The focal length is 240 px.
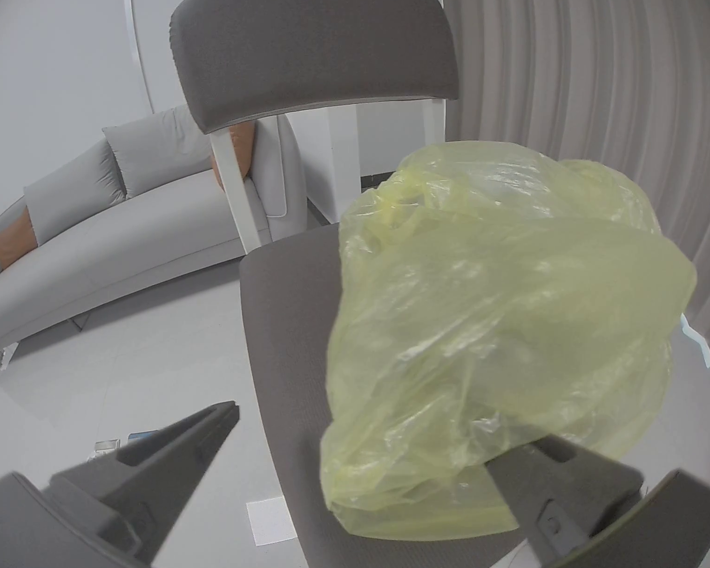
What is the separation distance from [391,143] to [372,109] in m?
0.28

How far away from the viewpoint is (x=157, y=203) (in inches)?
28.00

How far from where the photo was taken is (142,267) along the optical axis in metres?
0.72

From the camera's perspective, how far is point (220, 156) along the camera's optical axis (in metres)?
0.25

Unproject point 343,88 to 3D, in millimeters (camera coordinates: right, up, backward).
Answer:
(-10, 241, -246)

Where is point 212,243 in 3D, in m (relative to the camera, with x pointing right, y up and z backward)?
(-0.530, 0.153, -0.801)

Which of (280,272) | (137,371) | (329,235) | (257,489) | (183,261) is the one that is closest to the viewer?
(280,272)

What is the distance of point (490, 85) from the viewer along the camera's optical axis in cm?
118.0

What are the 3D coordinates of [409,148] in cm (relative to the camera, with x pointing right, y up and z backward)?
(40.9, 99.8, -162.8)

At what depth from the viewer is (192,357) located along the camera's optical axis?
2.200ft

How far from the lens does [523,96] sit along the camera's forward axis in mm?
1032

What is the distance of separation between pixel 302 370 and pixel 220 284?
971 mm

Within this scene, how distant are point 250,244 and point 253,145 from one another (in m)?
0.58

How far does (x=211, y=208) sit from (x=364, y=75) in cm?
69.1

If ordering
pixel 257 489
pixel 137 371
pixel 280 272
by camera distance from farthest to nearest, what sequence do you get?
pixel 137 371
pixel 257 489
pixel 280 272

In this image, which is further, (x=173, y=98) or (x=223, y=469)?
(x=173, y=98)

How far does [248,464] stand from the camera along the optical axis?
44.2cm

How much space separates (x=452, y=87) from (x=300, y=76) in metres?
0.24

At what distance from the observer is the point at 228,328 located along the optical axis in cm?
76.9

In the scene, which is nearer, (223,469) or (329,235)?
(329,235)

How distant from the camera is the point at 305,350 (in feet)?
0.59

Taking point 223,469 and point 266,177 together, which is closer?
point 223,469

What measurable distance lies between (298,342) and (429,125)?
411 millimetres
